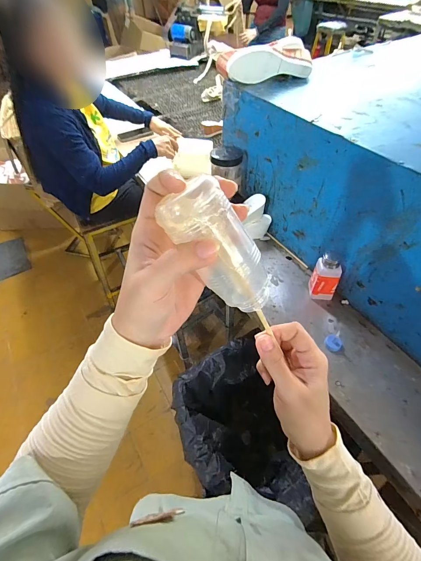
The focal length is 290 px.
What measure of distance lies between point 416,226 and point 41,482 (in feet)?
2.030

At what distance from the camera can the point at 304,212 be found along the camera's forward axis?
73.2cm

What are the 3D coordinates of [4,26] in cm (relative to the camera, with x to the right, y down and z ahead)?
(-49.9, -61.4, 70.2)

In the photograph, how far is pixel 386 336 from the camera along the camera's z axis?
0.668 metres

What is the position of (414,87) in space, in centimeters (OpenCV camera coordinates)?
(49.8, -47.2, 71.1)

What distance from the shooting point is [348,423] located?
59.5 cm

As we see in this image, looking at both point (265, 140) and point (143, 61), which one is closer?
point (265, 140)

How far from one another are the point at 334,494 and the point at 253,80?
0.858m

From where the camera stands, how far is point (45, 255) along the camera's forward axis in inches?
80.38

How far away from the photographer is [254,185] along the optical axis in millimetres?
856

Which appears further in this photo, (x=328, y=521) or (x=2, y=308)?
(x=2, y=308)

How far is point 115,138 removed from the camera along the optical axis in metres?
1.341

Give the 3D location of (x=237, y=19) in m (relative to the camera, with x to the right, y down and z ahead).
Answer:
(0.205, -1.988, 2.210)

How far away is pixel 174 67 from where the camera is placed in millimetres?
2094

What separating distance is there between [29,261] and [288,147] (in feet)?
6.414

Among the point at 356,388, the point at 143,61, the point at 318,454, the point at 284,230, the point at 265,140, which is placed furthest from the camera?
the point at 143,61

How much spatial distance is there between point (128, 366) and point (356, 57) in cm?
113.9

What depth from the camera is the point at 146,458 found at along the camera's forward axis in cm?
124.0

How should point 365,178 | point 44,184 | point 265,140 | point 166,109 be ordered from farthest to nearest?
point 166,109
point 44,184
point 265,140
point 365,178

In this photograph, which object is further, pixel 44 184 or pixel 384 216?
pixel 44 184

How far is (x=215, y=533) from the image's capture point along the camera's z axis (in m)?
0.236

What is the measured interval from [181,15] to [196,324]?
204.6 centimetres

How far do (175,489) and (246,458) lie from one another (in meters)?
0.522
